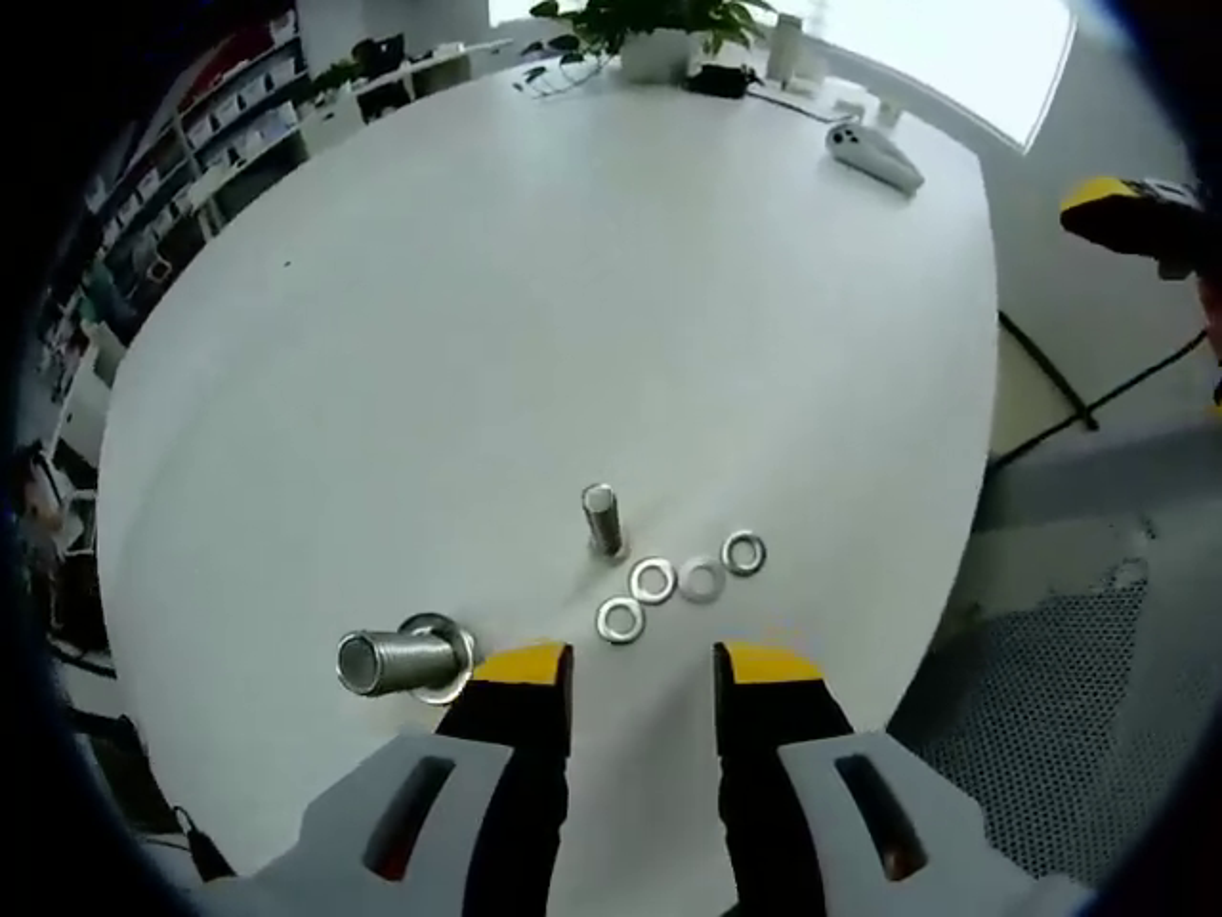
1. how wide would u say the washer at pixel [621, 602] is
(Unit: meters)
0.019 m
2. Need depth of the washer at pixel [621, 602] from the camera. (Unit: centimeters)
15.8 cm
